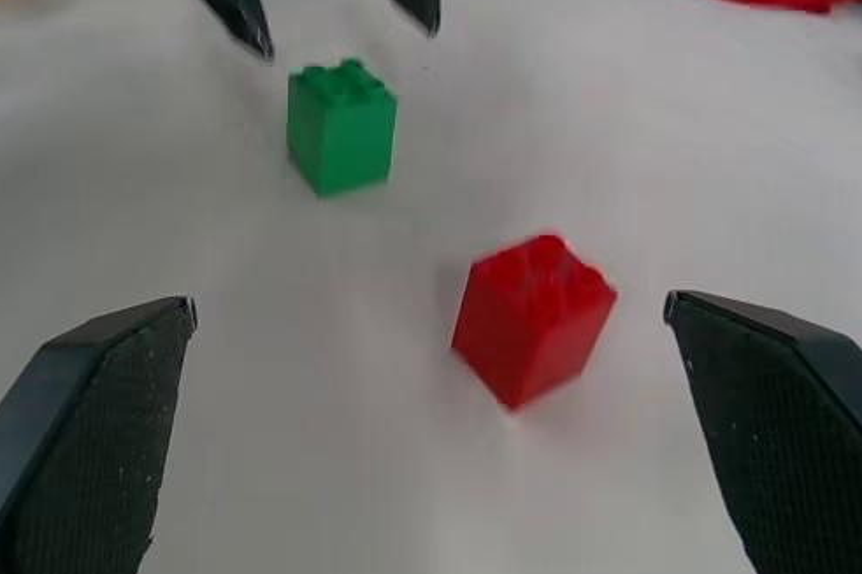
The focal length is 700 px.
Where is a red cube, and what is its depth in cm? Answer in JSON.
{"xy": [532, 320], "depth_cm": 18.9}
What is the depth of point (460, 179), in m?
0.295
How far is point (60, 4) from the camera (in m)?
0.367
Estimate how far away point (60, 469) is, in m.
0.062
